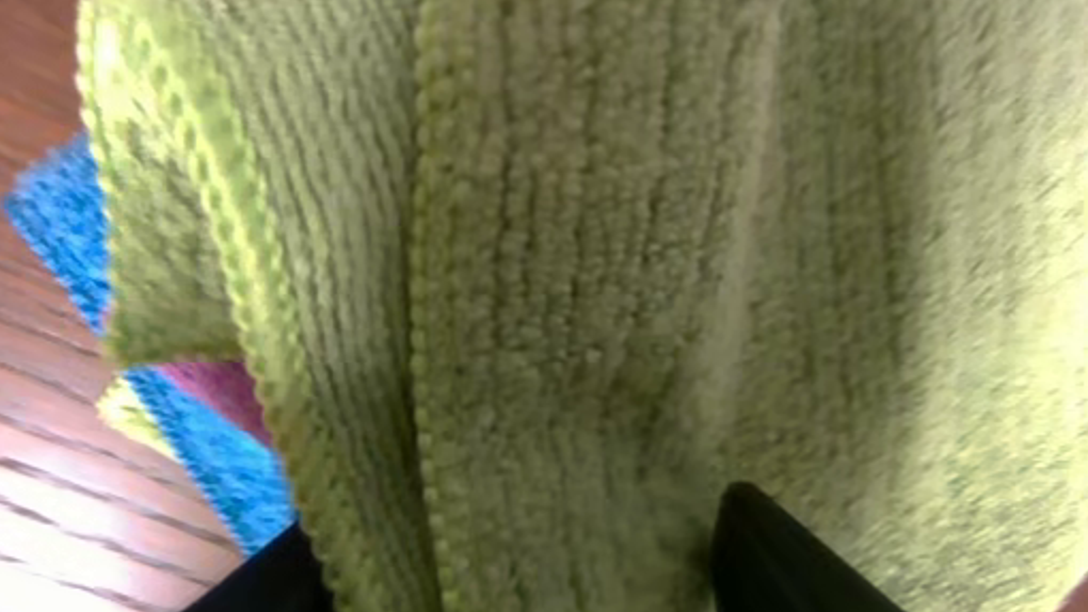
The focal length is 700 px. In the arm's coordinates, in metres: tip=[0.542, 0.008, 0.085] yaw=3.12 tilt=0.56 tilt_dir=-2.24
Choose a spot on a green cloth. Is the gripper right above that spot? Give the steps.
Green cloth: pixel (478, 203)
Spot straight below the gripper: (412, 390)
Gap right in the image: about -0.014 m (as if seen from straight overhead; perspective puts the point's pixel right of the landing spot)
Gap up in the image: about 0.041 m
Image right, in the arm's axes = (cos(yaw), sin(yaw)) = (cos(3.12), sin(3.12)) = (-1.000, 0.022)
Image up, in the arm's axes = (-sin(yaw), cos(yaw)) = (-0.022, -1.000)
Move = gap right * image right + gap up * image up = -0.014 * (-1.000, 0.022) + 0.041 * (-0.022, -1.000) = (0.013, -0.041) m
New position = tip + move = (0.542, 0.008) + (0.013, -0.041) = (0.555, -0.033) m
Length of the move = sqrt(0.013^2 + (-0.041)^2) = 0.043 m
Lined up (within 0.02 m)? 0.043 >= 0.02, so no
